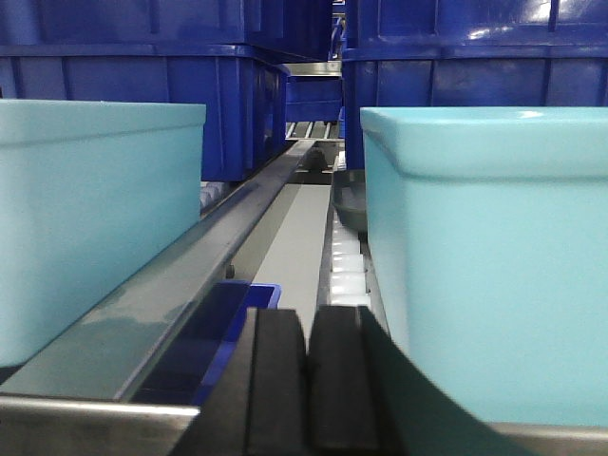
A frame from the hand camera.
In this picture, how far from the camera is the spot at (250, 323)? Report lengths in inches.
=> about 4.1 inches
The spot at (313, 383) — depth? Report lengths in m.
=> about 0.085 meters
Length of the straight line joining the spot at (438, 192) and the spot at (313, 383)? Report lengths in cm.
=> about 10.6 centimeters
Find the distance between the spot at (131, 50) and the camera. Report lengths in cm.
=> about 58.9 centimeters
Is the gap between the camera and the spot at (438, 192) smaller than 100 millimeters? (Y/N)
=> N
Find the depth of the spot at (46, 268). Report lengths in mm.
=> about 234 millimeters
